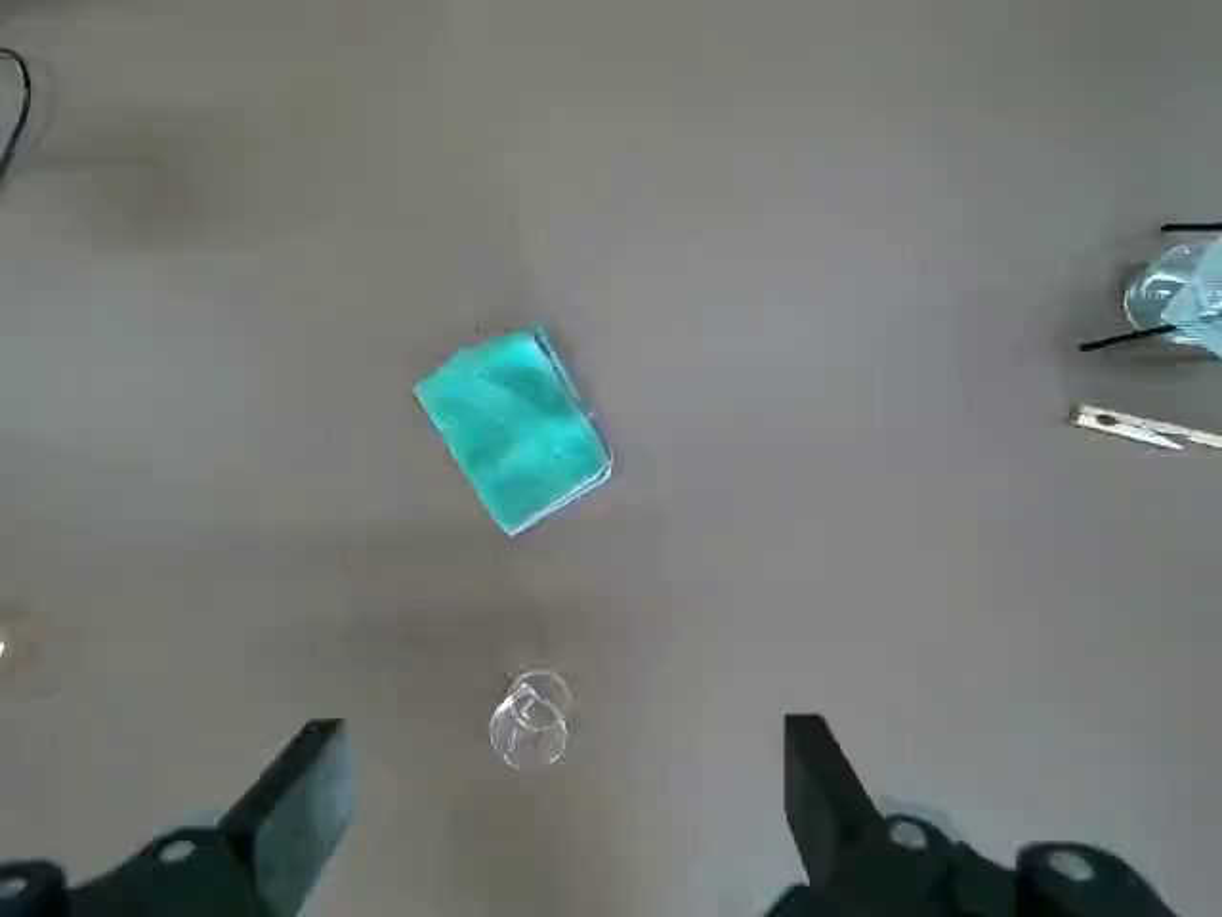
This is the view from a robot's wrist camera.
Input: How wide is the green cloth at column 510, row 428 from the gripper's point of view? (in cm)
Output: Probably around 11.7 cm.
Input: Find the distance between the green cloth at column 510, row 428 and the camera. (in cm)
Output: About 60.5 cm.
